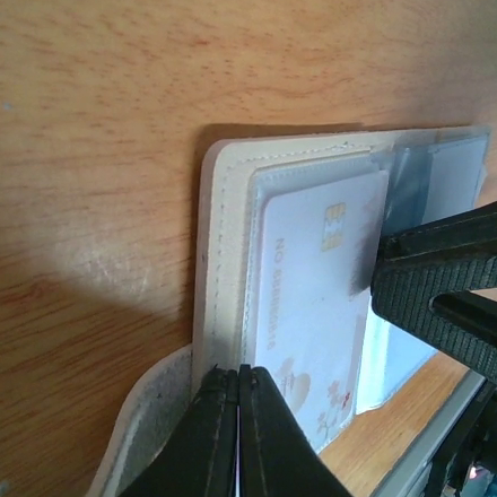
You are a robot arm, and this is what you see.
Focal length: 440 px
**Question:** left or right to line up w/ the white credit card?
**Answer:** Right.

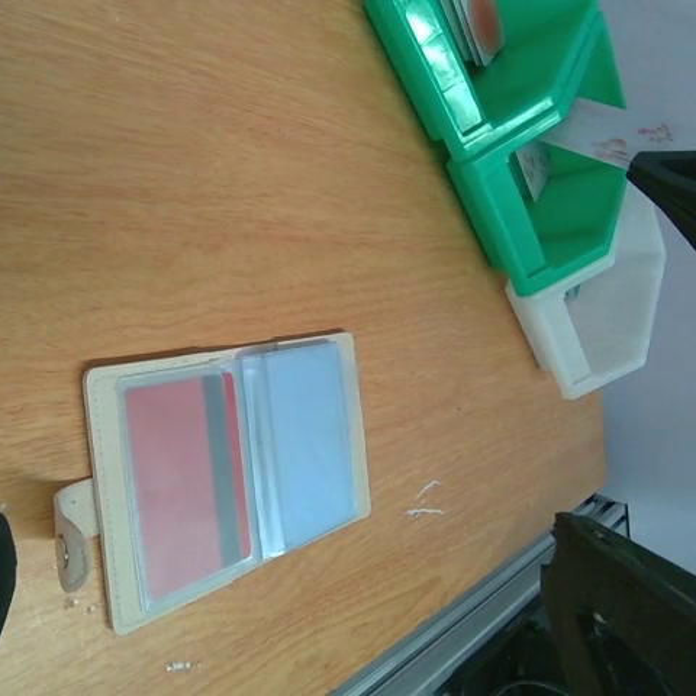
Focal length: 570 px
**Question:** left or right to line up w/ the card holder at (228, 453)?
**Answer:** Left.

